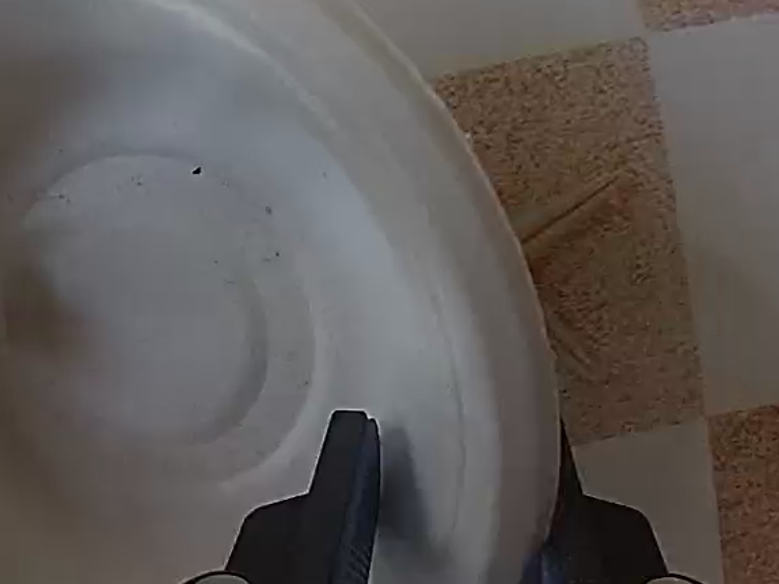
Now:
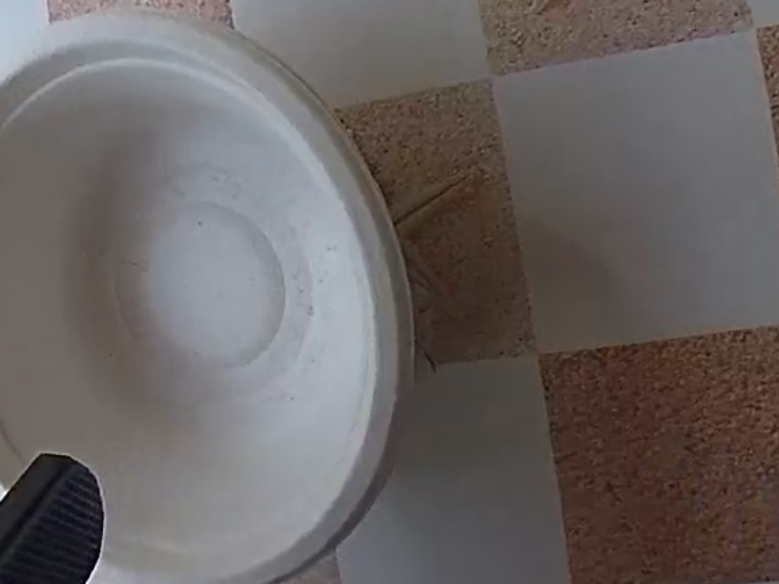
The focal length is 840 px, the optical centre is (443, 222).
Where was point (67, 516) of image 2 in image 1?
on the gripper
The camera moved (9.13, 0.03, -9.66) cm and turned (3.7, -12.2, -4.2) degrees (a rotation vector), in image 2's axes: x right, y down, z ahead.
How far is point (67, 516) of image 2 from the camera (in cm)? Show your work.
Match in image 1: it moves with the camera, so can't triangulate
Depth ≈ 9.5 cm
